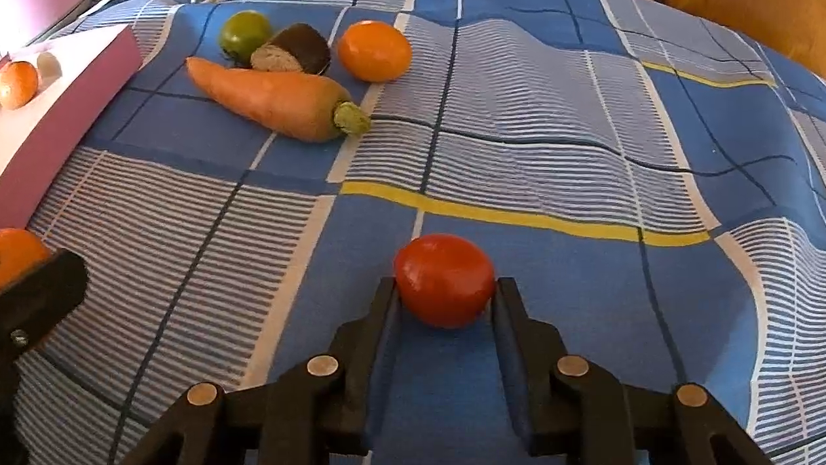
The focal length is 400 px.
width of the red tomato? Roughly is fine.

30 millimetres

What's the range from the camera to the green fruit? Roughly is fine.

203 millimetres

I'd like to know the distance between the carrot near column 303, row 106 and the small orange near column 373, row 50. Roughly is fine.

57 millimetres

